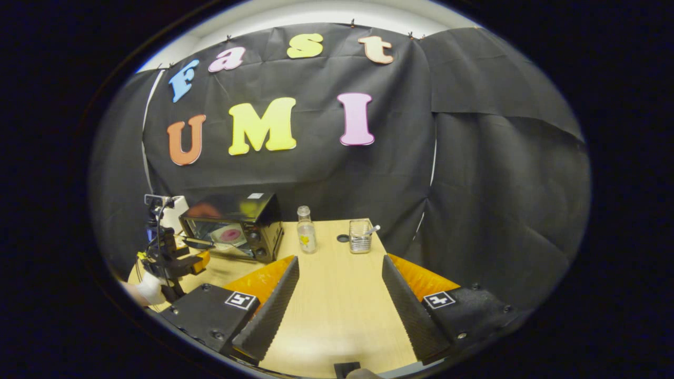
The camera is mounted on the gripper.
### Tell me the distance from the viewpoint to the spot at (420, 118). [m] Number only.
0.761

### Could you estimate how far the spot at (399, 226) is from the camera? [m] Number only.
0.966

### Which has the larger distance to the camera, the spot at (266, 198) or the spot at (295, 191)?
spot at (295, 191)

### So how far away from us is the spot at (293, 78) in this picture? [m] Number only.
0.641

### Estimate the camera's range to the spot at (375, 128). [m] Number only.
0.766

### How far does the spot at (451, 203) lie from the point of view of this shot? [m] Number only.
0.710

